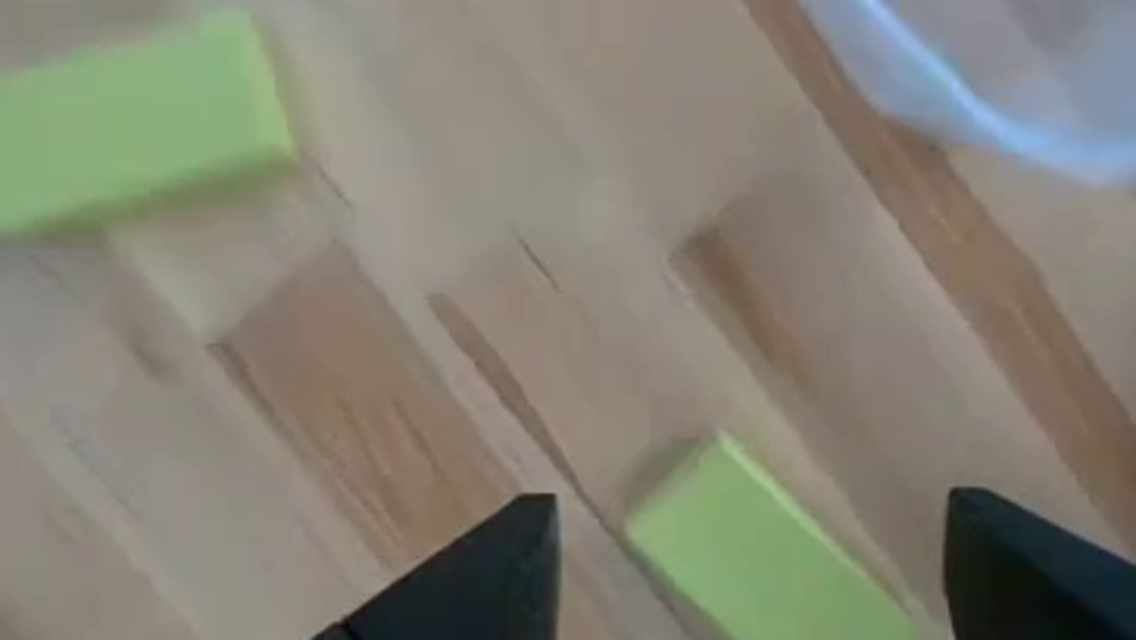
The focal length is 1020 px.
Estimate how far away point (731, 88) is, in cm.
21.3
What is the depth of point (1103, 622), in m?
0.074
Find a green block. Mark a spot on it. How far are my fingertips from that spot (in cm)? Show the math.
Where the fingertips would meet: at (766, 529), depth ≈ 10.9 cm
Green block: at (722, 529), depth ≈ 21.0 cm
Forward = object depth − fingertip depth = 21.0 − 10.9 = 10.1 cm
Right of the fingertips ≈ 0.1 cm
Down from the fingertips ≈ 1.7 cm
Total distance = √(forward² + right² + down²) = √(10.1² + 0.1² + 1.7²) = 10.2 cm
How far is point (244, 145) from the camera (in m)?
0.198
